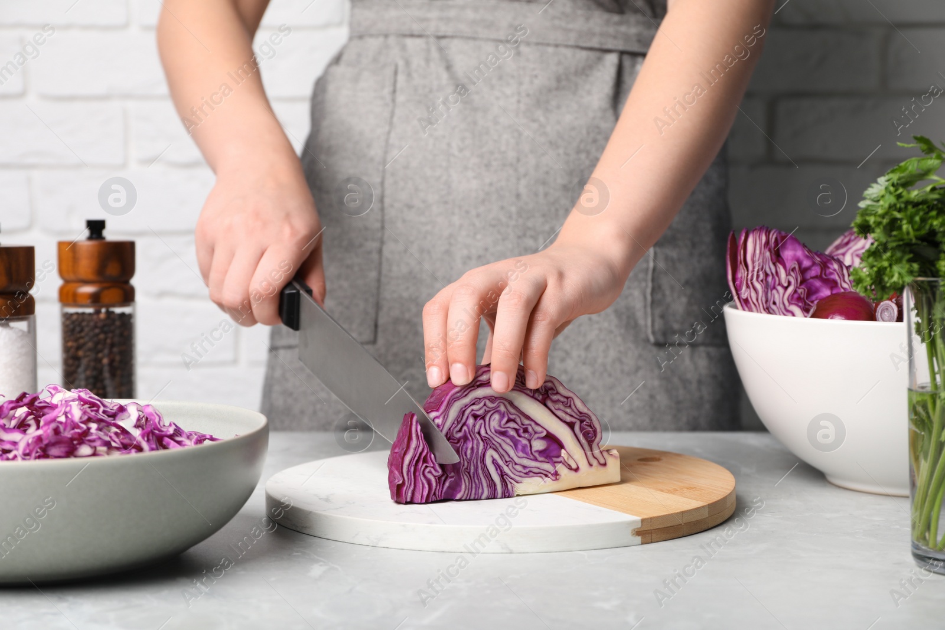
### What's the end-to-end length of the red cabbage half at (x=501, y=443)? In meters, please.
Around 0.154 metres, longest side.

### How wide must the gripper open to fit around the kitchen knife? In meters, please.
Looks like 0.040 metres.

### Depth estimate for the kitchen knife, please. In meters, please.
0.988 metres.

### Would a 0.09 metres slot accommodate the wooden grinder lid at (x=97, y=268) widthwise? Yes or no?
yes

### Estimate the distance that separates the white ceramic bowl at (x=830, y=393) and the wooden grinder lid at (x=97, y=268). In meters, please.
Close to 0.586 metres.

